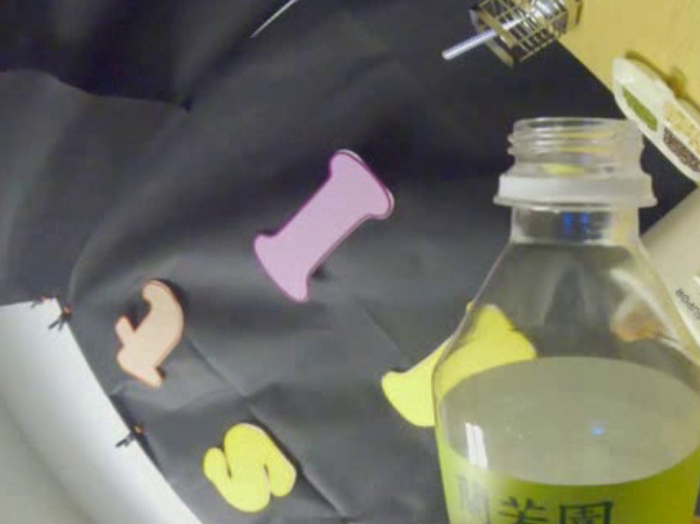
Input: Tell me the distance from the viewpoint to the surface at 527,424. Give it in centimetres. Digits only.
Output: 8.3
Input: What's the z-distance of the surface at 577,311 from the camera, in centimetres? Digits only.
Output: 8.8
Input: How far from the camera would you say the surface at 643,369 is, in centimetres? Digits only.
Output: 8.1
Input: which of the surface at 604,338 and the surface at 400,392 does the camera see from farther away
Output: surface at 400,392
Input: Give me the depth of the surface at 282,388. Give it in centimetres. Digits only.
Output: 102.1
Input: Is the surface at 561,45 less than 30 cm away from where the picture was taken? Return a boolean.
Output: false
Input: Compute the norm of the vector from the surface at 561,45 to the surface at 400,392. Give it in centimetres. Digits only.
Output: 71.6
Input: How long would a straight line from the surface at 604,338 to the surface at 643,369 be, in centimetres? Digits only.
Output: 1.0
